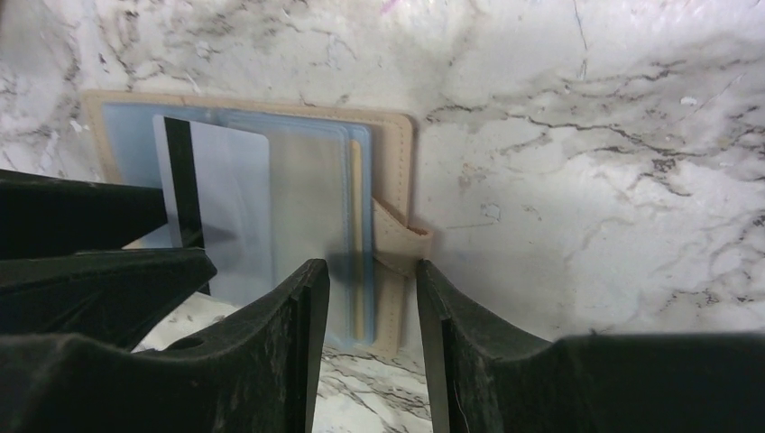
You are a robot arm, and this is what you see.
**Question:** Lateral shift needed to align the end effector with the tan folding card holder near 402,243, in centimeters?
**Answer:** Best guess: 1.2 centimeters to the right.

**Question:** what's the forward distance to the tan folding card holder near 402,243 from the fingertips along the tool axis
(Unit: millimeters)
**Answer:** About 9 millimeters along the axis.

